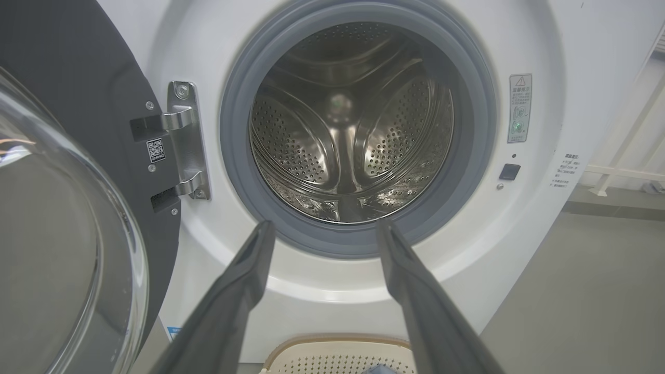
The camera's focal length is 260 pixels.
(1) Along the viewing direction, how far away is point (270, 345) in m?
Solution: Approximately 0.45 meters.
(2) From where this photo was taken, how far away is point (222, 108) in m?
Solution: Approximately 0.27 meters.
(3) If I'm looking through this camera, how far away is point (149, 195) in m?
Solution: Approximately 0.23 meters.
(4) Point (592, 289) is less than 2 meters from camera, true?
Solution: Yes.
(5) From where this photo was taken, how far away is point (354, 323) in m?
Solution: Approximately 0.44 meters.
(6) what's the gap in depth from point (188, 62) to point (281, 280)
In m, please.
Solution: Approximately 0.15 meters.
(7) So how far is point (222, 108) from point (281, 280) in m?
Solution: Approximately 0.26 meters.
